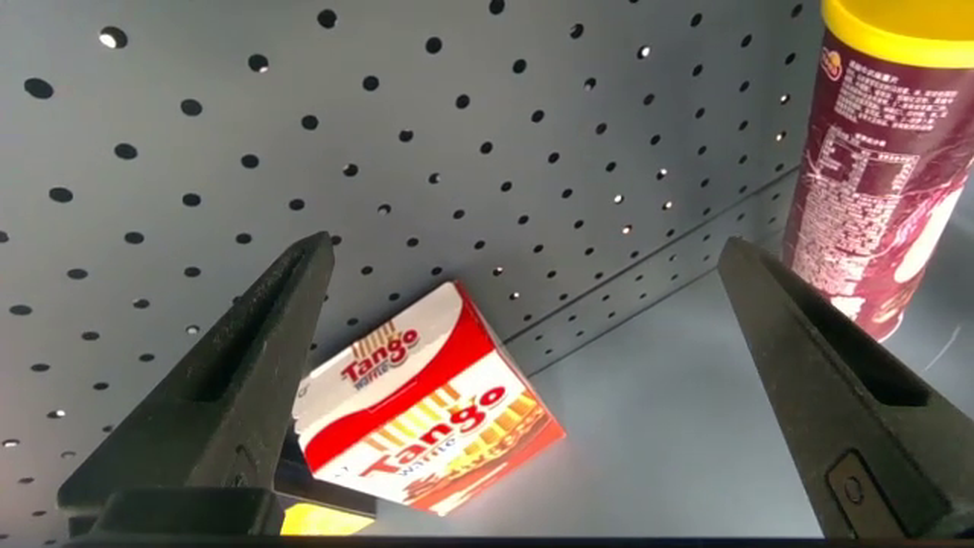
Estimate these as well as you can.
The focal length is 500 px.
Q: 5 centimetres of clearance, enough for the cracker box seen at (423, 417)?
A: Nope
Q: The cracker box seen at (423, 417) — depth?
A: The cracker box seen at (423, 417) sits about 22.8 centimetres away.
